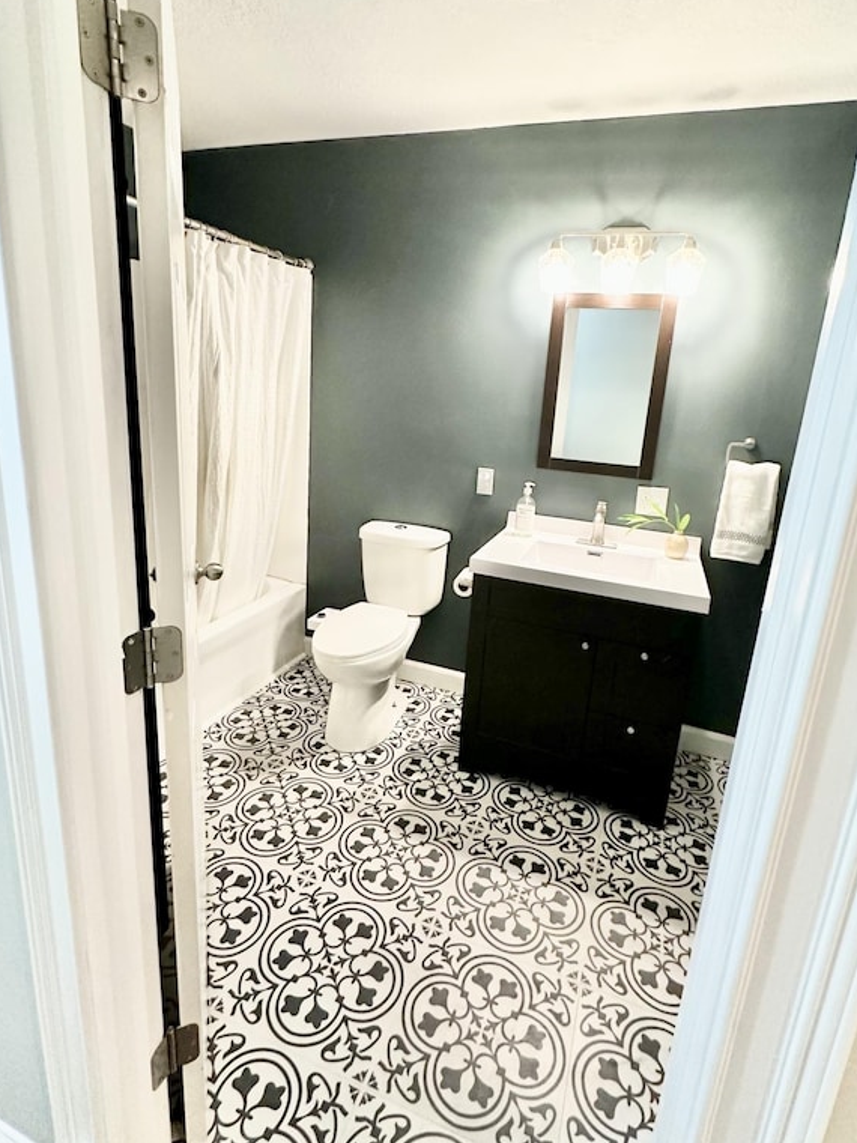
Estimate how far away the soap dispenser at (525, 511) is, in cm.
244.5
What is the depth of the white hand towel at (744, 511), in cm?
213.3
